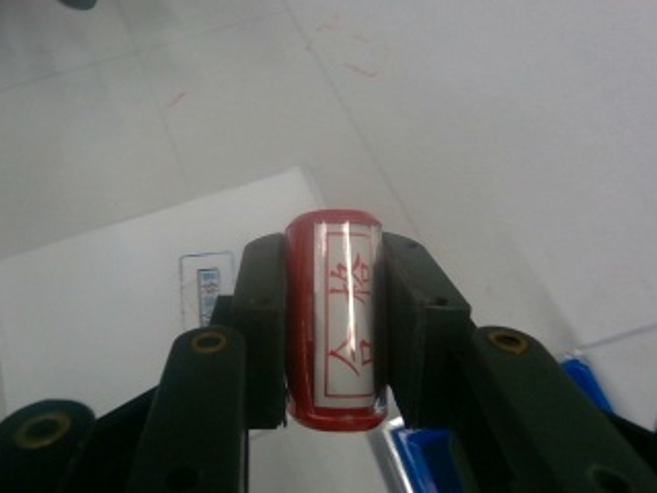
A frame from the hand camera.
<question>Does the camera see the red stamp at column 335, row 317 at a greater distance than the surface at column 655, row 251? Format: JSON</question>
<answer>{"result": false}</answer>
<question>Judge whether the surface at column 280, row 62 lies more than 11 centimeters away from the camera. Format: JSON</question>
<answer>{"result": true}</answer>
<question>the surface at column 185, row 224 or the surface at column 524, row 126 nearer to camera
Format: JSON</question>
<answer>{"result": "surface at column 185, row 224"}</answer>
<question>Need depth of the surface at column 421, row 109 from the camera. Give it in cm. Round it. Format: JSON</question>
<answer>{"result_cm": 24}</answer>
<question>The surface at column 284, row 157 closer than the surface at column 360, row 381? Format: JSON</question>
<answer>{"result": false}</answer>
